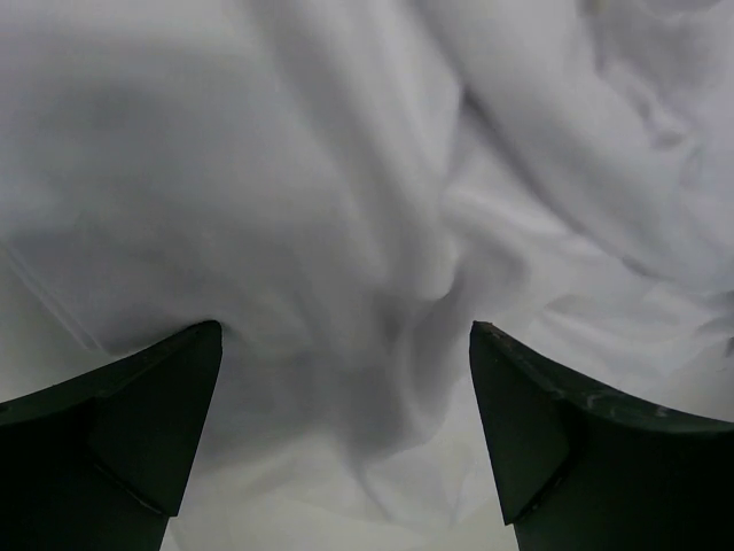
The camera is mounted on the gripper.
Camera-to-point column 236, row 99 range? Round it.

Relative to the camera, point column 236, row 99 sits at a depth of 12 cm.

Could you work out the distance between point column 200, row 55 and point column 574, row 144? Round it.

The vector from point column 200, row 55 to point column 574, row 144 has a length of 13 cm.

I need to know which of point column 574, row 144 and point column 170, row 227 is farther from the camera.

Depth comparison of point column 574, row 144 and point column 170, row 227: the farther is point column 574, row 144.

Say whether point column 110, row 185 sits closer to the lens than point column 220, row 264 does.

yes

